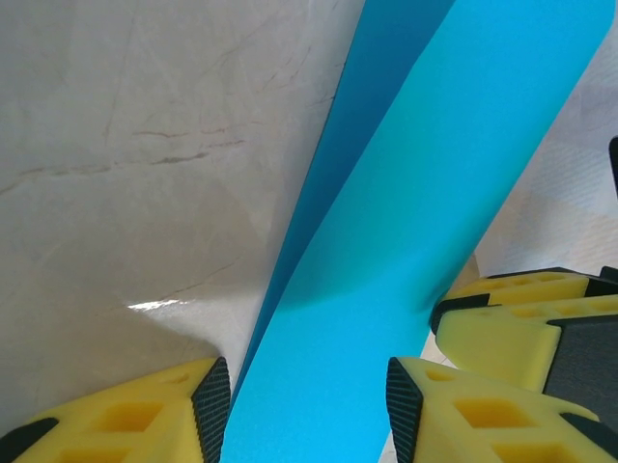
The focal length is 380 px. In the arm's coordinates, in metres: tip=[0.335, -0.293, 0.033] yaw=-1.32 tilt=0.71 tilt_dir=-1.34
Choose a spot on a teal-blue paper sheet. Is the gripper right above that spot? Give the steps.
Teal-blue paper sheet: at (477, 101)
Spot straight below the gripper: (272, 345)
Gap right in the picture ≈ 0.076 m
Gap up in the picture ≈ 0.057 m
Picture right, in the arm's axes = (cos(yaw), sin(yaw)) = (cos(-1.32), sin(-1.32)) = (0.248, -0.969)
Picture up, in the arm's axes = (-sin(yaw), cos(yaw)) = (0.969, 0.248)
Move = gap right * picture right + gap up * picture up = 0.076 * (0.248, -0.969) + 0.057 * (0.969, 0.248) = (0.074, -0.060) m
New position = tip + move = (0.335, -0.293) + (0.074, -0.060) = (0.409, -0.353) m
Length of the move = sqrt(0.074^2 + (-0.060)^2) = 0.095 m
Lined up (within 0.02 m)? 0.095 >= 0.02, so no
